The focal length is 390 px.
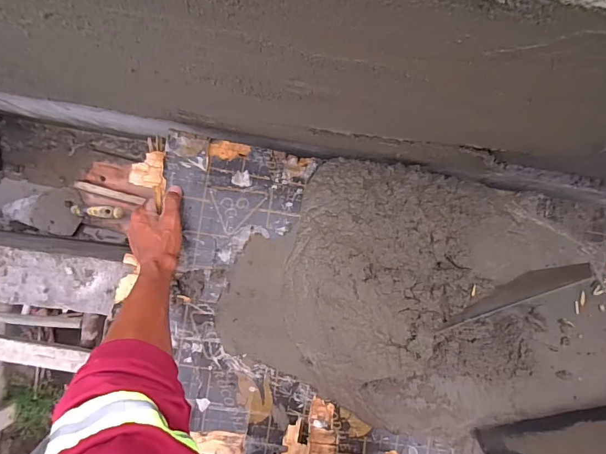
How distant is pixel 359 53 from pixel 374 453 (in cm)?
58.3

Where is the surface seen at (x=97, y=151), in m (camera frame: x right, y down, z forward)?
(-0.470, -0.171, 0.940)

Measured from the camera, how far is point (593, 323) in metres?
0.610

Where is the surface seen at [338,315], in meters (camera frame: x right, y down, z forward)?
(0.056, 0.138, 0.587)

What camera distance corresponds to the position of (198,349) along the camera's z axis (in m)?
0.615

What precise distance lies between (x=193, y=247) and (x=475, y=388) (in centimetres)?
51.1

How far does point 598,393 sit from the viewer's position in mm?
596

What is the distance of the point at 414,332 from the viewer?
0.561 meters

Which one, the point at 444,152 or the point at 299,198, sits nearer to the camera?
the point at 444,152

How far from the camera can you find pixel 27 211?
93.9cm

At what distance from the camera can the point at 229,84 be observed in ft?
1.530

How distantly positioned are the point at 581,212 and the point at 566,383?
0.289 m

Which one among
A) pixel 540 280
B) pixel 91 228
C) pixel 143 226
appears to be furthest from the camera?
pixel 91 228

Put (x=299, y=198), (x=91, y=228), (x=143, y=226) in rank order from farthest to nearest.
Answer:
(x=91, y=228) → (x=299, y=198) → (x=143, y=226)

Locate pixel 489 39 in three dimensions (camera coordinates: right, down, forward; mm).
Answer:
(142, -140, 293)

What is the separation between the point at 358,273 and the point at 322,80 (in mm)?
292

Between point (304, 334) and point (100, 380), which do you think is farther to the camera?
point (304, 334)

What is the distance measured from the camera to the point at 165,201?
1.983ft

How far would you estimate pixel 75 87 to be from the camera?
0.584 meters

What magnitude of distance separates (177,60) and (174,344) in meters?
0.409

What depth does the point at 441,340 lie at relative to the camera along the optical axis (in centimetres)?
56.8

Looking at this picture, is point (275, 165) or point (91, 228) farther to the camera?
point (91, 228)

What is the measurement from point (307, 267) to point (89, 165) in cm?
63.3
